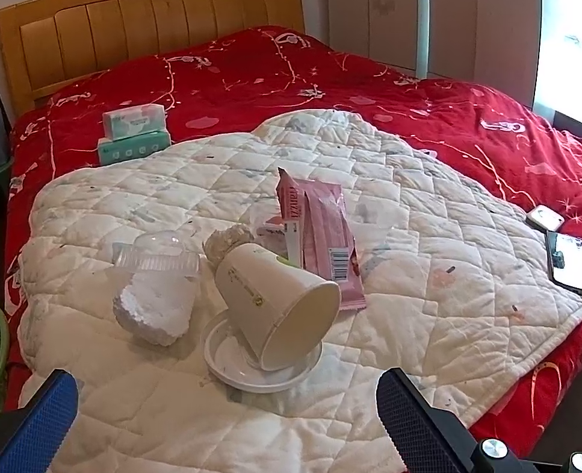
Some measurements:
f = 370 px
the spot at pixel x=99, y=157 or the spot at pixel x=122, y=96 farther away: The spot at pixel x=122, y=96
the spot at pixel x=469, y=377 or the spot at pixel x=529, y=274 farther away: The spot at pixel x=529, y=274
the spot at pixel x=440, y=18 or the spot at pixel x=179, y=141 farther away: The spot at pixel x=440, y=18
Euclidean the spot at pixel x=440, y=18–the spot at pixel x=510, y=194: 164.8 cm
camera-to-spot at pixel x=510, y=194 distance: 63.2 cm
